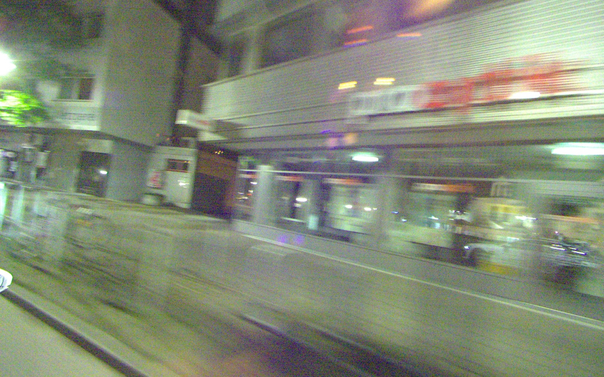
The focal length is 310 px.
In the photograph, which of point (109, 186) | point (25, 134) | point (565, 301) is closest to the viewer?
point (565, 301)

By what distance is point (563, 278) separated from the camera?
1103cm

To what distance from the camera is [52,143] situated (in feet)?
57.5

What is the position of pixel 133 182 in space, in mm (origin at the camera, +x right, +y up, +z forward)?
(-9726, 785, 17745)

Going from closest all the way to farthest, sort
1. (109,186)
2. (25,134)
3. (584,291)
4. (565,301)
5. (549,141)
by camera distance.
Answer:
(549,141), (565,301), (584,291), (109,186), (25,134)

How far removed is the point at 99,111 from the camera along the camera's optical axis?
15.3 m

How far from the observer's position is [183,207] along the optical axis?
57.6ft

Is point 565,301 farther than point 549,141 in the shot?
Yes

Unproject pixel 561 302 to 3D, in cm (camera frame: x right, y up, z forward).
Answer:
(528, -207, 635)

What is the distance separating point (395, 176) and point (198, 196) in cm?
1347

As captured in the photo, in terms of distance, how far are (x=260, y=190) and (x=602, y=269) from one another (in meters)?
9.32

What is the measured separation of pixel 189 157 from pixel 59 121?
261 inches

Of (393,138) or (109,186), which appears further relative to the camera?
(109,186)

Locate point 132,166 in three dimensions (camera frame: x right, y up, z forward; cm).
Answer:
(-969, 166, 1760)

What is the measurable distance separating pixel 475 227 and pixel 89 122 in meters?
18.2

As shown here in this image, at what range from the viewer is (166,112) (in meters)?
19.2

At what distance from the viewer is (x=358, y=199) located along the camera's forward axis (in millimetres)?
8872

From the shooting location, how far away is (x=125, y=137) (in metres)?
16.7

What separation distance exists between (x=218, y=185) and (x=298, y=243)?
1176cm

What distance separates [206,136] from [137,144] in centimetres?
946

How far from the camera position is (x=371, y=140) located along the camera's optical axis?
24.7ft

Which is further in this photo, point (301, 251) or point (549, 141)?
point (301, 251)

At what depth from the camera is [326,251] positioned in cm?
865
